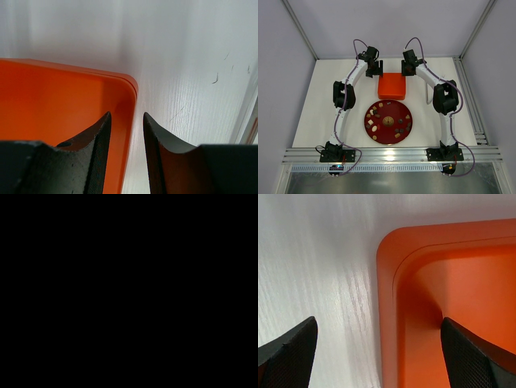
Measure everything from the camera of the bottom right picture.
the orange tray near x=492, y=264 camera distance	14.2cm
the orange tray near x=492, y=264 horizontal side vs hand	right
